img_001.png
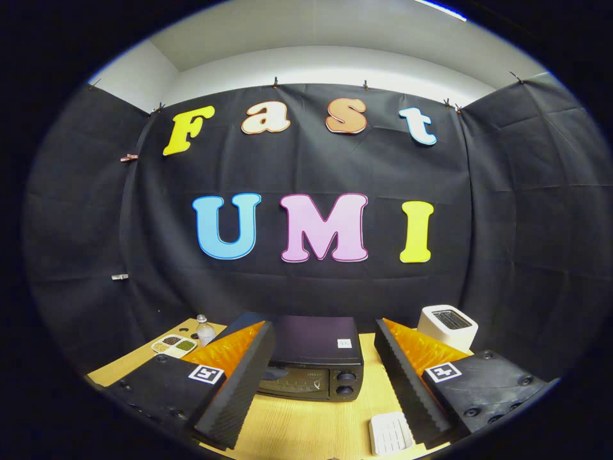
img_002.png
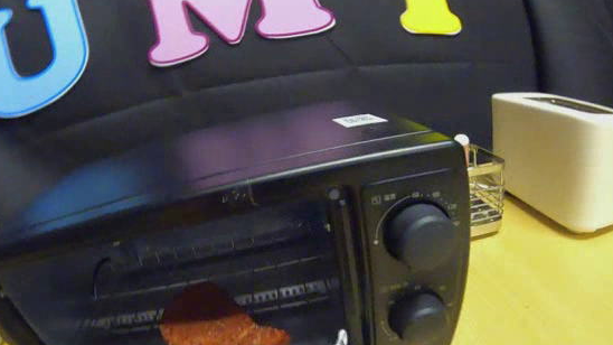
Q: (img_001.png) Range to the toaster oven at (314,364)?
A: About 0.306 m.
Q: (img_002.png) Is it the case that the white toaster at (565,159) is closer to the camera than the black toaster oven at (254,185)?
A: No.
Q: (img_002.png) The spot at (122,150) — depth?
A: About 0.646 m.
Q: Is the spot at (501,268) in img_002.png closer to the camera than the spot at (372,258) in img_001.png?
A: Yes.
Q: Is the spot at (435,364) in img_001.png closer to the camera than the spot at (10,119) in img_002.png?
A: Yes.
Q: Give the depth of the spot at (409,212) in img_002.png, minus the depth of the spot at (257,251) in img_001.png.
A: -0.690 m.
